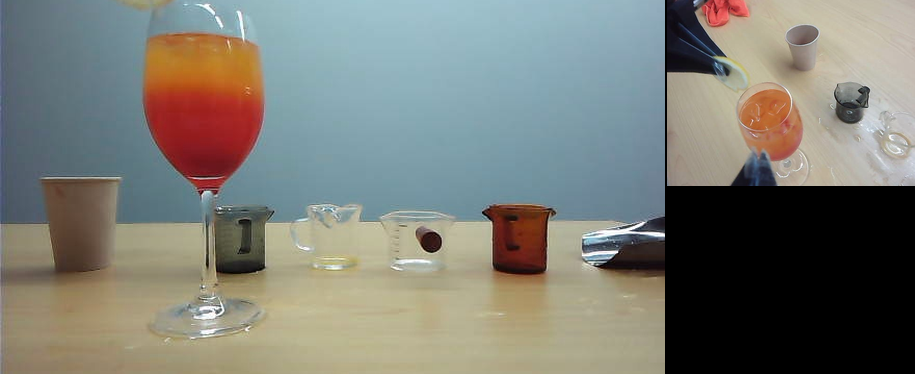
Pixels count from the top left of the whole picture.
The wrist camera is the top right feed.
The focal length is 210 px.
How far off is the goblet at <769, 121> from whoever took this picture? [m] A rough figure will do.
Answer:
0.24 meters
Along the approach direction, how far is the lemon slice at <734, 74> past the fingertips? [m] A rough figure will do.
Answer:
0.12 meters
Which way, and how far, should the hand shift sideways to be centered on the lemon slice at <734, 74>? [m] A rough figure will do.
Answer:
Left 0.04 meters
